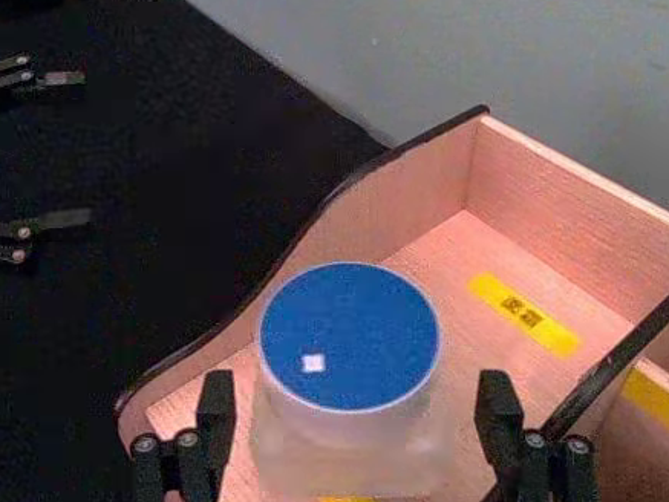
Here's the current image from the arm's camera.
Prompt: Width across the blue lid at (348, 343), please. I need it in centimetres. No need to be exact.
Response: 5 cm

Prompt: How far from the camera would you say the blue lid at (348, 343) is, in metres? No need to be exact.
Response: 0.16 m

